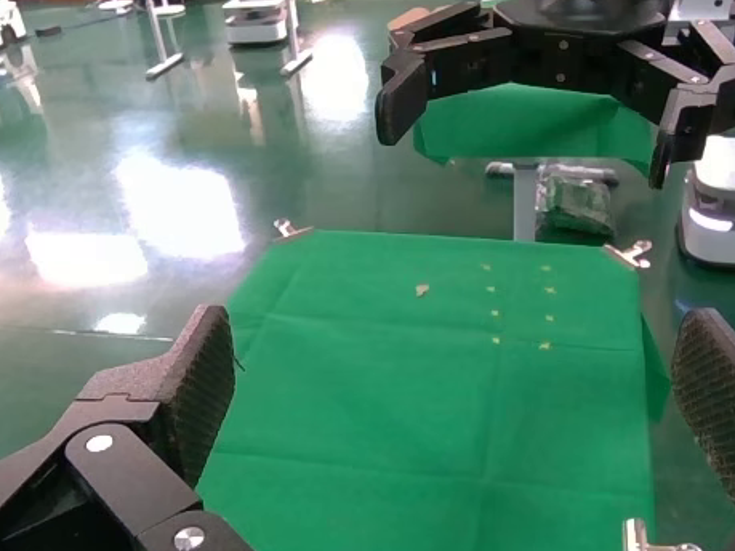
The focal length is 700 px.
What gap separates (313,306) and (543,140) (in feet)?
2.67

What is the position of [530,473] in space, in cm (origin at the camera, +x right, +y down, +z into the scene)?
(16.8, 20.3, 69.8)

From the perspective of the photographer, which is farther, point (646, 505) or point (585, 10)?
point (646, 505)

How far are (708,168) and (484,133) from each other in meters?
0.80

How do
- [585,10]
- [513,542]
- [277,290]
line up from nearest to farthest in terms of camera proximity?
[585,10]
[513,542]
[277,290]

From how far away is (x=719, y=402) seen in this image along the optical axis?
13.1cm

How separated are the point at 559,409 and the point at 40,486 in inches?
28.64

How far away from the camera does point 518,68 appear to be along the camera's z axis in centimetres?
31.0

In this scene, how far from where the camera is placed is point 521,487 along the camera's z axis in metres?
0.68

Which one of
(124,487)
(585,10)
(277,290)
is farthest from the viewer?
(277,290)

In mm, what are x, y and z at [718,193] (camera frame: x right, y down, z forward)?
(977, -230, 1875)

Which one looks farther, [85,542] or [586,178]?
[586,178]

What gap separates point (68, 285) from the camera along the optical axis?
2.18m

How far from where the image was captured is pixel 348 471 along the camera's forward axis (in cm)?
71.2

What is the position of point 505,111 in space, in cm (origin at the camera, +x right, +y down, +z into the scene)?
(30.4, -35.9, 151.8)

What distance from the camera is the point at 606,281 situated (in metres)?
0.98

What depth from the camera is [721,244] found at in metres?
1.93

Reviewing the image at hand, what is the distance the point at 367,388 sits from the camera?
82.0cm

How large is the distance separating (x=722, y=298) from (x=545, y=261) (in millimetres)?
1039

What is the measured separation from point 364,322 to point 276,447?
0.24m

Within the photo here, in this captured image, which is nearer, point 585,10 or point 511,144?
point 585,10

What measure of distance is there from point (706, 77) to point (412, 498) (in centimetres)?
52.0

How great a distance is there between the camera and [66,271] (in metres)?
2.25
